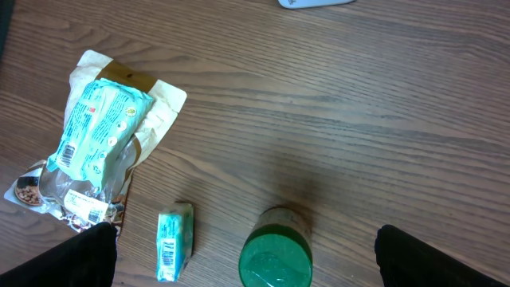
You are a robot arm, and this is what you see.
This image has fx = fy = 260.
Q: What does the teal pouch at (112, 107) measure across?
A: 6.7 cm
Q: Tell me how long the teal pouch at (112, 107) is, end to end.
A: 12.4 cm
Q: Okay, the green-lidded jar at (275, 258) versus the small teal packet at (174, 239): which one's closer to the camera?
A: the green-lidded jar
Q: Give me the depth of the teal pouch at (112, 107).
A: 29.4 cm
